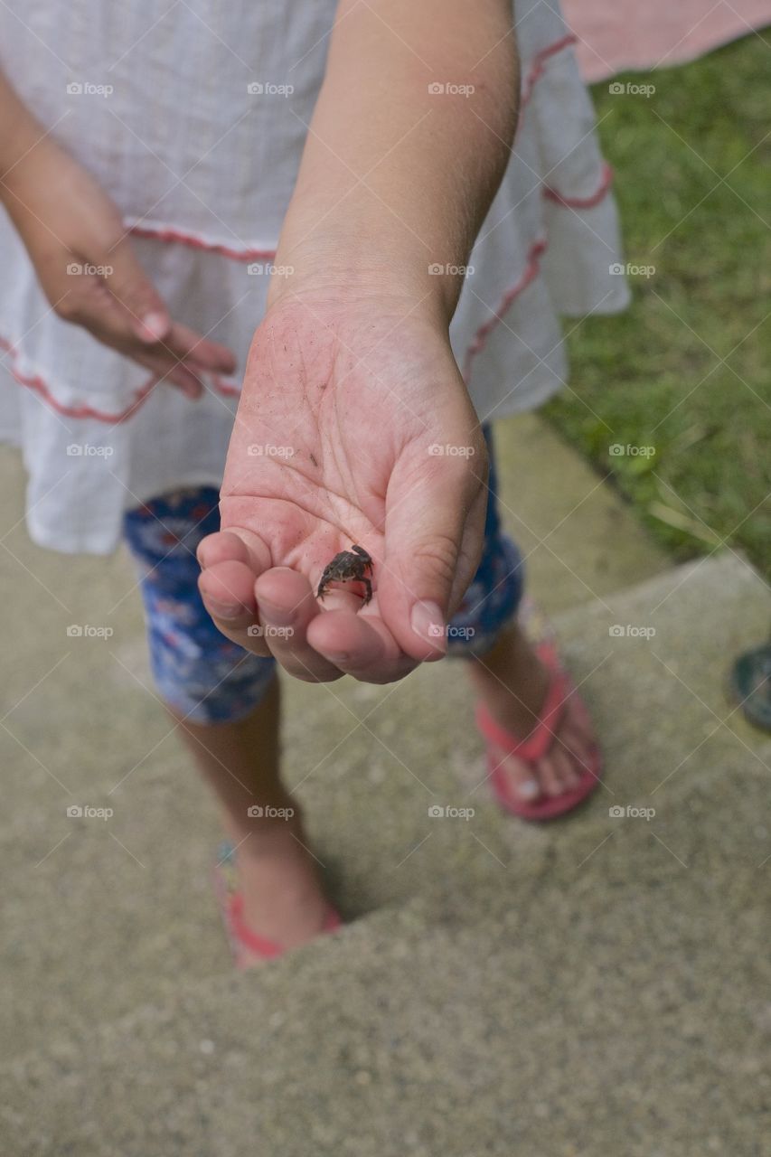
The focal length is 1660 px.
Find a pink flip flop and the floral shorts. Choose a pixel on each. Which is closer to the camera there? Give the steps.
Pink flip flop: at (539, 745), depth ≈ 131.1 cm
Floral shorts: at (225, 663), depth ≈ 116.8 cm
Depths: 116.8 < 131.1
Closer to the camera: floral shorts
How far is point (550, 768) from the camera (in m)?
1.29
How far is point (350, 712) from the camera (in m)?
1.41
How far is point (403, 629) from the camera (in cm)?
85.9
